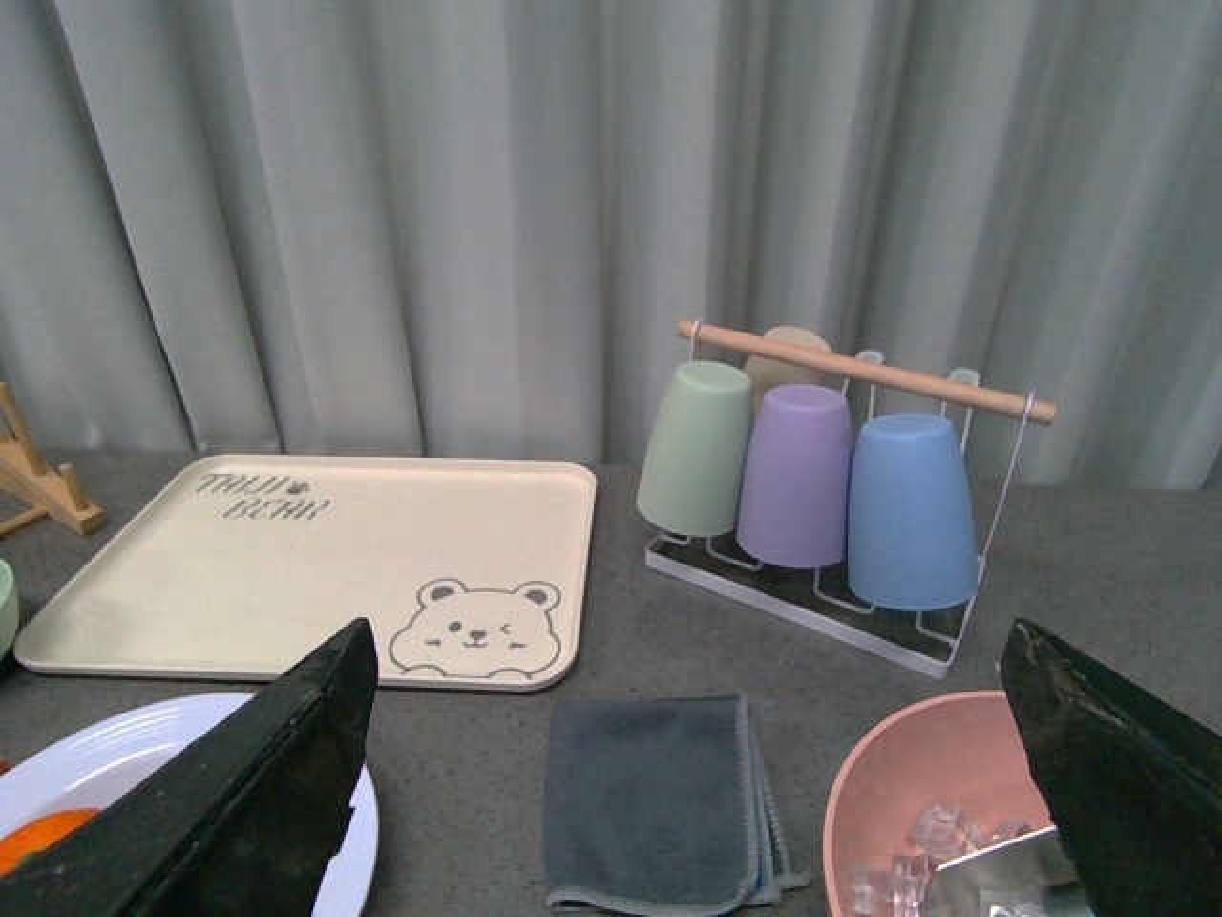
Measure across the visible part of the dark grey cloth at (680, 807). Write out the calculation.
Actual span ≈ 12.2 cm
Endpoints: (545, 811), (772, 805)
Span in pixels = √((772 − 545)² + (811 − 805)²) = 227 px
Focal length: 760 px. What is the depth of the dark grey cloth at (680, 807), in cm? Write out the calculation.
Depth = focal length × actual span ÷ span in pixels = 760 × 12.2 ÷ 227 = 40.8 cm
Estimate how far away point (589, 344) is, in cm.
69.3
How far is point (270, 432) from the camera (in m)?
0.753
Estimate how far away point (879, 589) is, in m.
0.470
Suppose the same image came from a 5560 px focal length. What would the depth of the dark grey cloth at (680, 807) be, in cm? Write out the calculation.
Depth = focal length × actual span ÷ span in pixels = 5560 × 12.2 ÷ 227 = 298.8 cm
